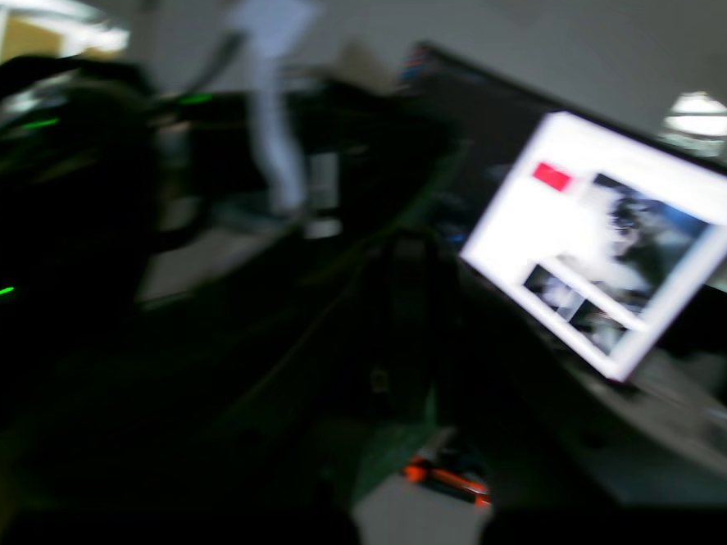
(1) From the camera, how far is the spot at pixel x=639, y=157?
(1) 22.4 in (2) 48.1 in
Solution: 1
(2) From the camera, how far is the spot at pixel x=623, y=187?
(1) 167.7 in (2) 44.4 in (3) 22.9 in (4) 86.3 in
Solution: 3
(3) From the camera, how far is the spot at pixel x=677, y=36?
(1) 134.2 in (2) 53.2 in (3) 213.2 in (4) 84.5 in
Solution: 2
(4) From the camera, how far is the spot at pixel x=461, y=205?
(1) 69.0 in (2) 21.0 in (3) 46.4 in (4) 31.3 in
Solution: 4
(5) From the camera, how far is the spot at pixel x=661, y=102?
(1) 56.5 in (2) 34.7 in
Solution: 1
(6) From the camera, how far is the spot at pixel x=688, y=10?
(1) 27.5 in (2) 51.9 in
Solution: 2
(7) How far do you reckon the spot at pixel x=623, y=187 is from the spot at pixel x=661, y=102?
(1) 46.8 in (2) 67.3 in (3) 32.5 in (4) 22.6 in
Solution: 1
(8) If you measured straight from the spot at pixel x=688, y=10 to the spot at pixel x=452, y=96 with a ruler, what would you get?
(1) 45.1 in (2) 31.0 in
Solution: 1
